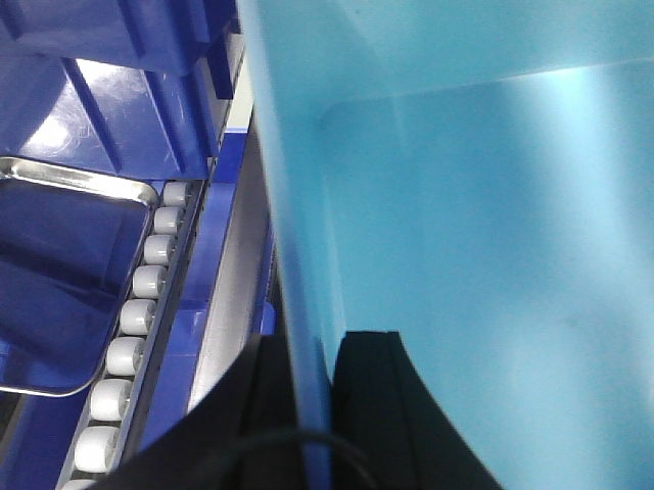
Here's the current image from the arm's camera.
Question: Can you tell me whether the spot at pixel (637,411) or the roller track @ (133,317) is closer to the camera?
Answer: spot at pixel (637,411)

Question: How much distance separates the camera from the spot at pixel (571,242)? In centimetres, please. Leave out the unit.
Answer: 19.7

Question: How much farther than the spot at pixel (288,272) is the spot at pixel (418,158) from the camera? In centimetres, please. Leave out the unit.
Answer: 10.0

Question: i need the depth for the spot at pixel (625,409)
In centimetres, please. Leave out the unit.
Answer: 18.6

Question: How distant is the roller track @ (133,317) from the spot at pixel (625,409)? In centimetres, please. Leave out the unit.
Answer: 35.9

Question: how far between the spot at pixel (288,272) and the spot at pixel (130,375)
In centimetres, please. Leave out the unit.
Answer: 35.6

